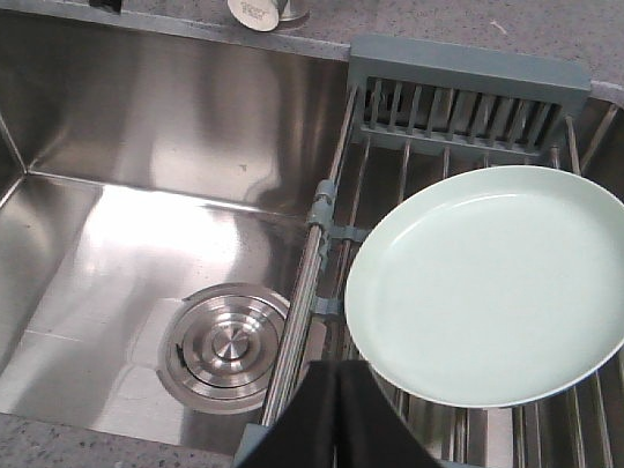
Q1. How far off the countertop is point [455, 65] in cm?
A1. Point [455, 65] is 0.0 cm above the countertop.

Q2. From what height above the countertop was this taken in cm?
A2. The camera is 25.2 cm above the countertop.

